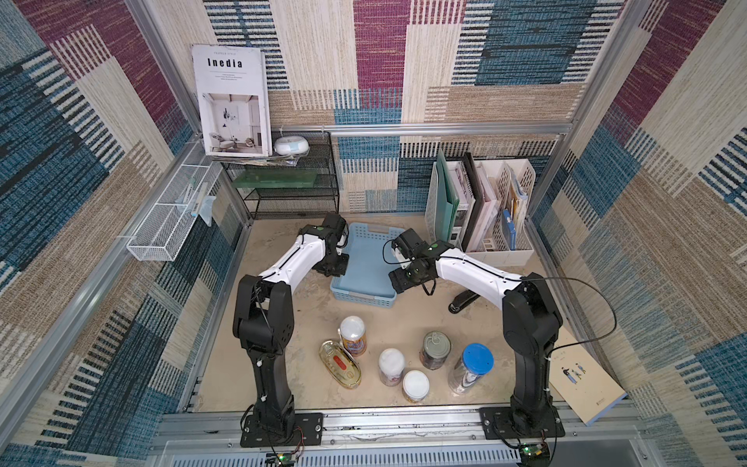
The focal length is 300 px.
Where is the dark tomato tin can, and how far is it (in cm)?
(437, 346), 78.4 cm
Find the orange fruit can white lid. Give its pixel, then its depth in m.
(416, 383), 0.759 m
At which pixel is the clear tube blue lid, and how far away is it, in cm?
(476, 360), 66.2 cm
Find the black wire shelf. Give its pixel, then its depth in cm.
(299, 180), 101.9 cm
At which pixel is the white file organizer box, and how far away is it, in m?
(488, 202), 0.837 m
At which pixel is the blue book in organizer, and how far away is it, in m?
(506, 214), 0.976 m
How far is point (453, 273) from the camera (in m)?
0.62
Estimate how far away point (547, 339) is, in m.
0.53
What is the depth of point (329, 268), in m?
0.83
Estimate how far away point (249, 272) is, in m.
1.06
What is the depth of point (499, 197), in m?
1.00
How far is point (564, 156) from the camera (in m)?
1.03
